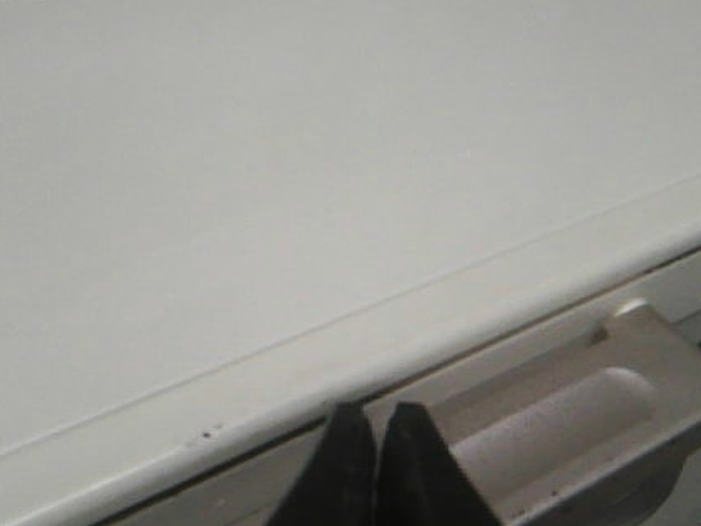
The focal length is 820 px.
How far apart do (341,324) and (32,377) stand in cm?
4.6

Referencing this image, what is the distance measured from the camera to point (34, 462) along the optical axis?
111 millimetres

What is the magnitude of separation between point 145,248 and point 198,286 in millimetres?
15

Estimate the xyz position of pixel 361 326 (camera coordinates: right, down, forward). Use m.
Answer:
(0.002, 0.010, 0.130)

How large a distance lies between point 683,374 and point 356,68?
10.1 cm

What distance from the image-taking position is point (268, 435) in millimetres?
120

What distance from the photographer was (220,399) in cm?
11.9

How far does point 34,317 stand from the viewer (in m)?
0.131

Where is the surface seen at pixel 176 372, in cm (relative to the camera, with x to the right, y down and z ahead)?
(-2.5, 1.6, 12.2)

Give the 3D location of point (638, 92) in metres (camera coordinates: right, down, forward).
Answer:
(0.067, -0.040, 0.186)

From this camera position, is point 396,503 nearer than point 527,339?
Yes

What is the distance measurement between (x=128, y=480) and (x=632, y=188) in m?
0.106

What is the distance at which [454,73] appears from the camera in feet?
0.634

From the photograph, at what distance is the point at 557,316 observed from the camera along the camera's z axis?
0.143 m

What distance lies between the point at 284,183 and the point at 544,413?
65 millimetres

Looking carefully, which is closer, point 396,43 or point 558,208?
point 558,208

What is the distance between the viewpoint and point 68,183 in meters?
0.158

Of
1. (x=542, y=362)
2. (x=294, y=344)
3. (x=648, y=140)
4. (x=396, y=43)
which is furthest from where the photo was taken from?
(x=396, y=43)

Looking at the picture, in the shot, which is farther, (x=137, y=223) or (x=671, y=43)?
(x=671, y=43)

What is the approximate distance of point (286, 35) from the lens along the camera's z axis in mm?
206

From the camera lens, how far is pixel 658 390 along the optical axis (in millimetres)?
140

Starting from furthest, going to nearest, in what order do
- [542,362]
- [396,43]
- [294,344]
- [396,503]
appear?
[396,43] > [542,362] > [294,344] > [396,503]

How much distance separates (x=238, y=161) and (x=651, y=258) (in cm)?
8.2
